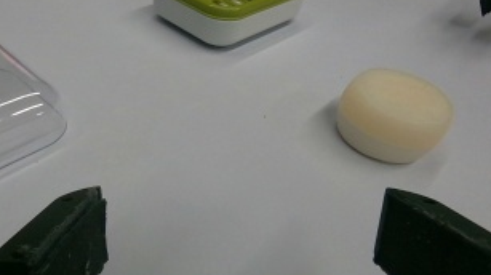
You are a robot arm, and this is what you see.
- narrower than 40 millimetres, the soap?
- No
